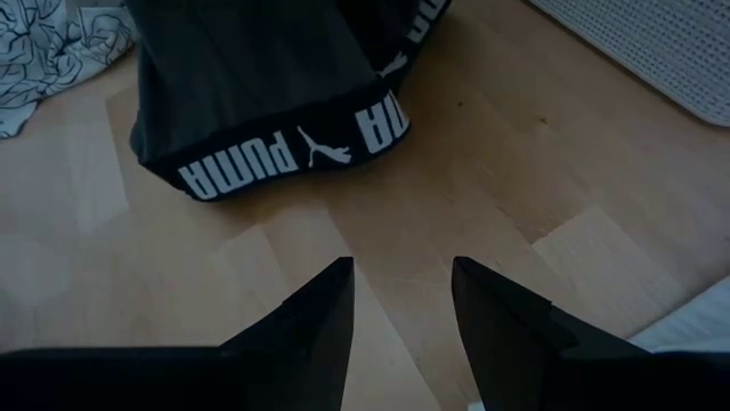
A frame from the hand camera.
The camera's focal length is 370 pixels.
Prompt: Is point (340, 323) set back farther from the camera than point (634, 215)? (Y/N)
Response: N

Prompt: Estimate the distance from the camera to point (153, 227). Answer in cm. Roughly is fine. Leave out the unit.
Response: 27

Prompt: For this image, determine the depth of point (675, 273). Answer in cm. Roughly is fine. Leave out the unit.
Response: 18

